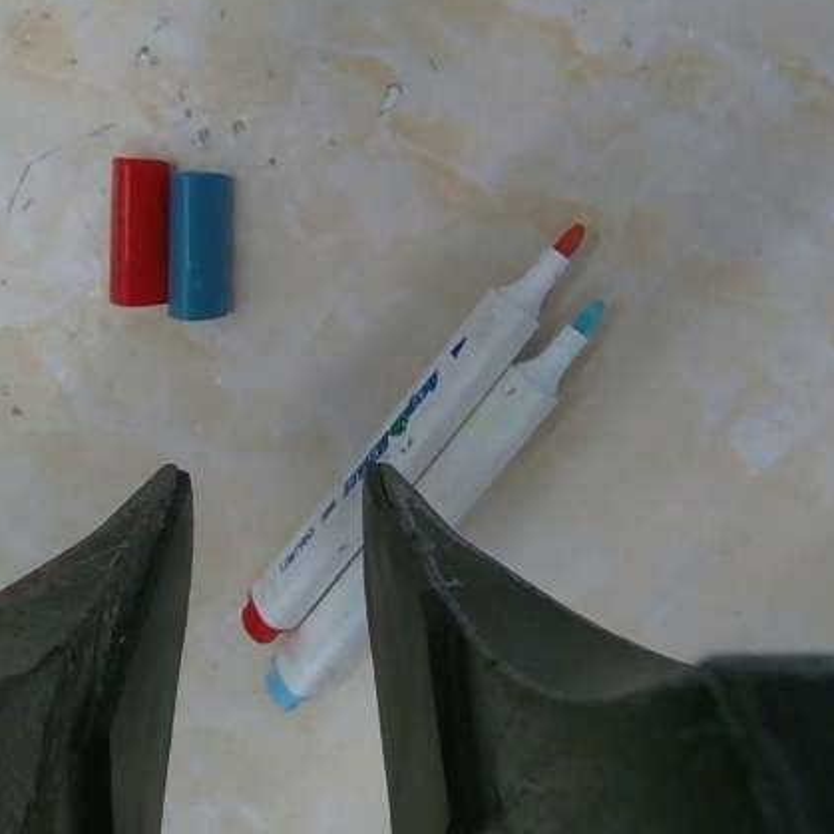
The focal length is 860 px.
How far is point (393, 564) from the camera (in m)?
0.096
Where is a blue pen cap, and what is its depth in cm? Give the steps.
Position in the image: (204, 192)
Edge pixels: (200, 172), (200, 319)
Size in the image = 319 − 172 = 147 px
Actual size ≈ 3.0 cm
Distance = focal length × actual size ÷ size in the image = 860 × 3.0 ÷ 147 = 17.6 cm
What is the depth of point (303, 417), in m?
0.190
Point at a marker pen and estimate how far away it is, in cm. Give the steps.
Position in the image: (502, 325)
Edge pixels: (251, 636), (580, 226)
Size in the image = √((580 − 251)² + (636 − 226)²) = 526 px
Actual size ≈ 11.4 cm
Distance = focal length × actual size ÷ size in the image = 860 × 11.4 ÷ 526 = 18.6 cm
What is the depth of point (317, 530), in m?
0.193
